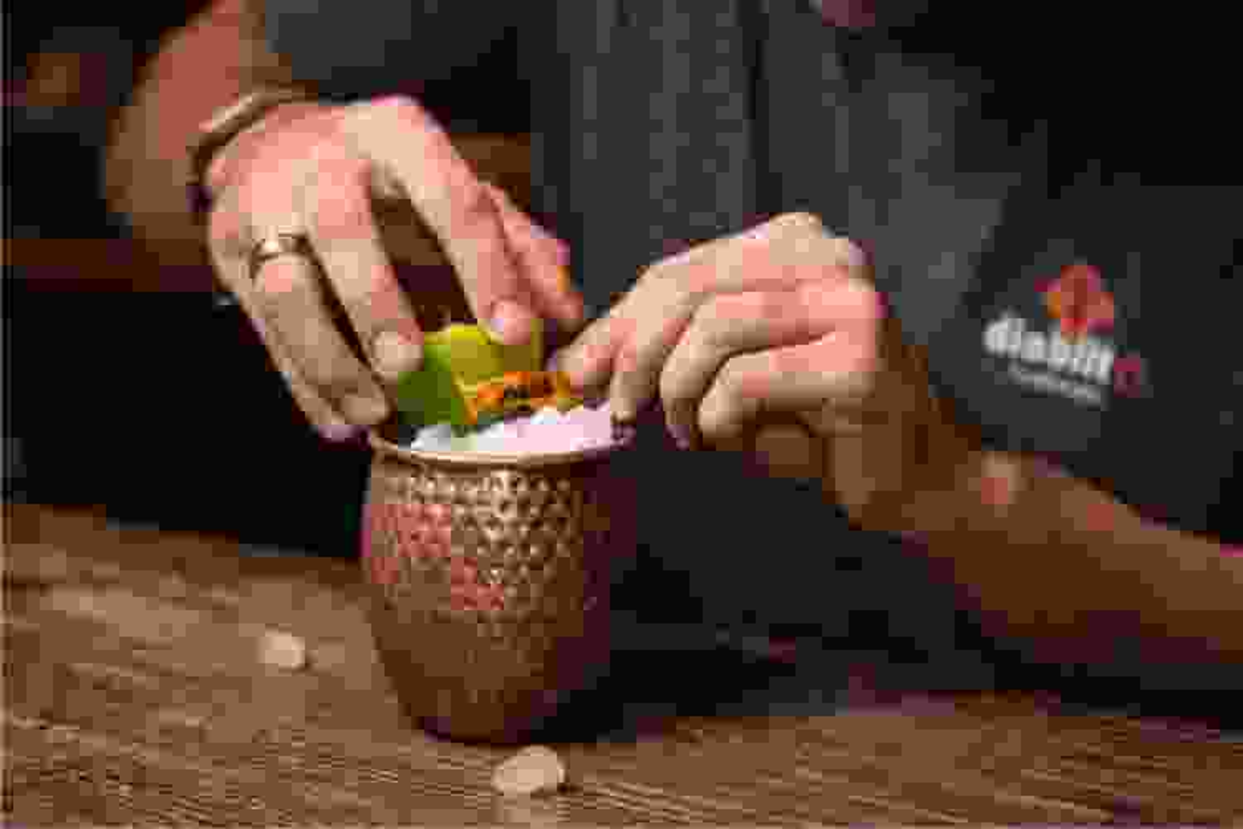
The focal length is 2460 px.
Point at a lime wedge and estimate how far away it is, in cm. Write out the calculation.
Location: (459, 370)
Endpoints: (396, 403), (542, 329)
Apparent size = sqrt((542 - 396)**2 + (403 - 329)**2) = 164 px
True size ~ 5.5 cm
Distance = focal length * true size / apparent size = 2460 * 5.5 / 164 = 82.5 cm
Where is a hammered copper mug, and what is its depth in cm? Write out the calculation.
Location: (491, 582)
Endpoints: (471, 738), (507, 456)
Apparent size = sqrt((507 - 471)**2 + (738 - 456)**2) = 284 px
True size ~ 9.2 cm
Distance = focal length * true size / apparent size = 2460 * 9.2 / 284 = 79.7 cm
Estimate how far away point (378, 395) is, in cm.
84.9
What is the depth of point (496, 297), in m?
0.845
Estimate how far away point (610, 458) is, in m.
0.803
